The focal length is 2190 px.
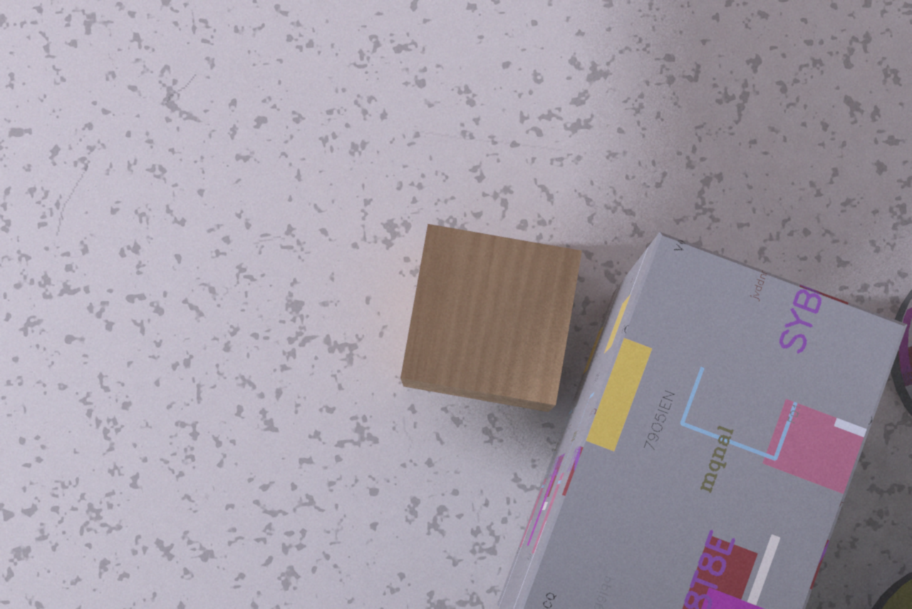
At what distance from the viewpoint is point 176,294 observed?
69.3 centimetres

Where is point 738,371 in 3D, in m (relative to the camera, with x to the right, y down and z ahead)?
(0.069, 0.017, 0.538)

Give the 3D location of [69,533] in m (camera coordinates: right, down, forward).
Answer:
(-0.121, 0.072, 0.686)

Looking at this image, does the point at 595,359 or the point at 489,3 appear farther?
the point at 489,3

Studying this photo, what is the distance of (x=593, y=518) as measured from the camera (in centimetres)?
53.5

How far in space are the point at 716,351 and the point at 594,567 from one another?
61 millimetres

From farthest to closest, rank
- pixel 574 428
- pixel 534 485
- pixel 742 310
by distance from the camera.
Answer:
pixel 534 485, pixel 574 428, pixel 742 310

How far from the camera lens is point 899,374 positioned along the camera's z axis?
2.231ft

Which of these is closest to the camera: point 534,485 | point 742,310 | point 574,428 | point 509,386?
point 742,310

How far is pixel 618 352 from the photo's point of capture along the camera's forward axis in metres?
0.539

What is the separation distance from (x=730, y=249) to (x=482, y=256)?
0.303 ft

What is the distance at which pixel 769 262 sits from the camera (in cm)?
69.5

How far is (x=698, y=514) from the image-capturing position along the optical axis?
535 mm

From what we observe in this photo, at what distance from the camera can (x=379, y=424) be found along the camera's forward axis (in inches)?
27.15

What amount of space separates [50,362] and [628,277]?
0.630ft

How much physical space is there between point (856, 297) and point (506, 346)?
4.83 inches

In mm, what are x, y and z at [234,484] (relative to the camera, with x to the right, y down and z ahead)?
(-70, 56, 688)

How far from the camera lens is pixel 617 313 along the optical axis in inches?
23.91

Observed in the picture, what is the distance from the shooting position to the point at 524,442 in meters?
0.689

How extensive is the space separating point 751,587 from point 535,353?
5.27 inches

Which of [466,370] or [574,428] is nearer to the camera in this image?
[574,428]

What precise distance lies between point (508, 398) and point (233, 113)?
0.431 ft

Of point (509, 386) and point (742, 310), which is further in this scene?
point (509, 386)
